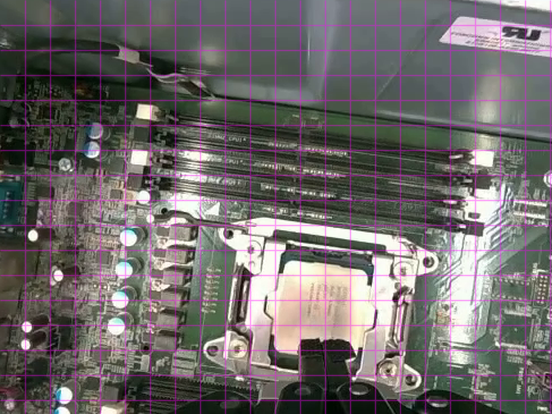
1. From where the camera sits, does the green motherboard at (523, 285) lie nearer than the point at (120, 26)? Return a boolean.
False
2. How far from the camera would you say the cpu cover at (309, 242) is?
The cpu cover at (309, 242) appears at a camera distance of 210 millimetres.
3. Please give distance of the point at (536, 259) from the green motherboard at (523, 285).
The distance of the point at (536, 259) from the green motherboard at (523, 285) is about 14 millimetres.
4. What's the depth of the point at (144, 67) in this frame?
The scene depth at the point at (144, 67) is 184 millimetres.
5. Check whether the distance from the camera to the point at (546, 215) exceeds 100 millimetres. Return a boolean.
True
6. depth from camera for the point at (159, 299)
The point at (159, 299) has a depth from the camera of 217 millimetres.
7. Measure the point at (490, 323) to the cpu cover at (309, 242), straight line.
The real-world distance between the point at (490, 323) and the cpu cover at (309, 242) is approximately 94 millimetres.
